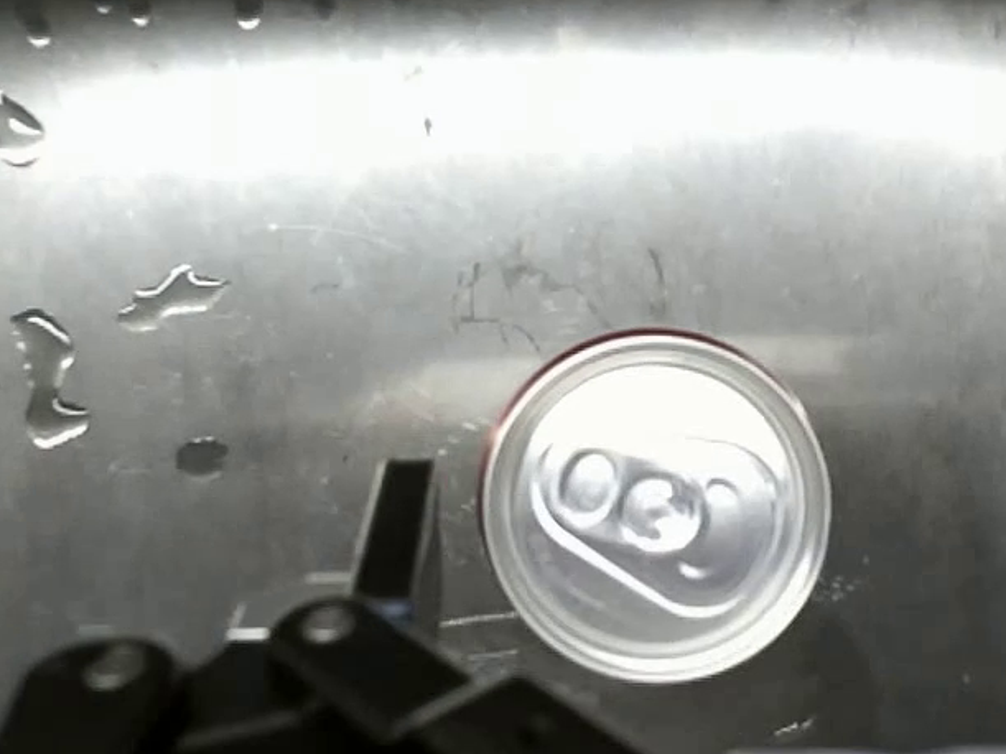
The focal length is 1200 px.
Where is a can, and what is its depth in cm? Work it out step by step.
Pixel: (654, 465)
Opposite edges: (481, 479), (827, 533)
Span in the image = √((827 − 481)² + (533 − 479)²) = 350 px
Real span ≈ 5.4 cm
Depth = focal length × real span ÷ span in the image = 1200 × 5.4 ÷ 350 = 18.5 cm
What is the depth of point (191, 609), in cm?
29.4
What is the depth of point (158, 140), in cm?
29.0
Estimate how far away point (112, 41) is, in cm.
28.9
